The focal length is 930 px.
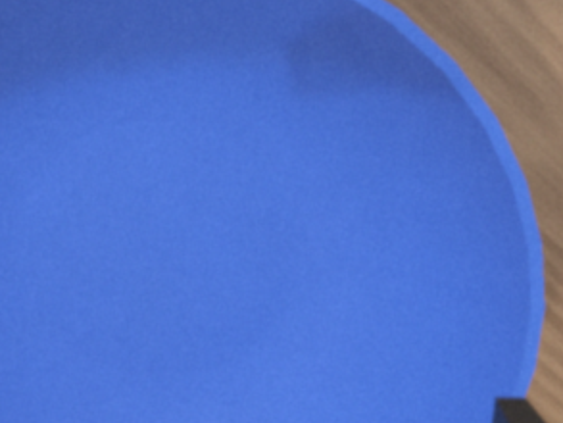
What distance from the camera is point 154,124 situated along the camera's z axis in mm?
232

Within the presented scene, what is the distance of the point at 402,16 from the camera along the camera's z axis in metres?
0.184

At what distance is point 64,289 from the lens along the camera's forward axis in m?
0.248

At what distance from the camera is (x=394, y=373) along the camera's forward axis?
0.810ft

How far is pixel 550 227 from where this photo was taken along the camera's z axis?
254 mm

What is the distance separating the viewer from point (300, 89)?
223 mm

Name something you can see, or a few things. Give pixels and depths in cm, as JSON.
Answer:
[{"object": "bowl", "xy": [146, 272], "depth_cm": 24.8}]
